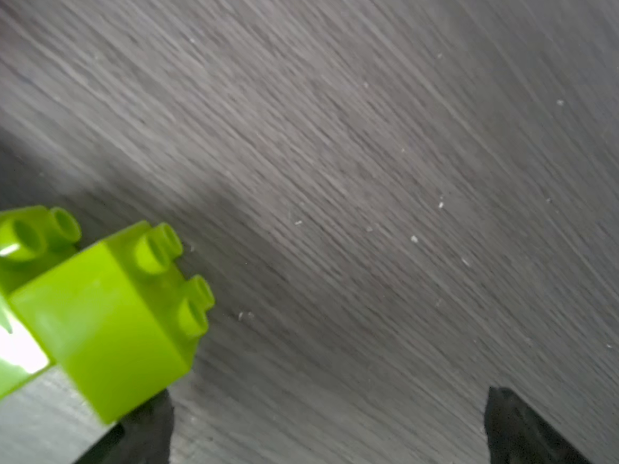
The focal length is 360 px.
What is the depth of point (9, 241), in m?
0.072
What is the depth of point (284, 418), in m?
0.111
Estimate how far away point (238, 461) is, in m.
0.109
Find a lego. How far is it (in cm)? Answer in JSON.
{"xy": [112, 312], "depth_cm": 7.2}
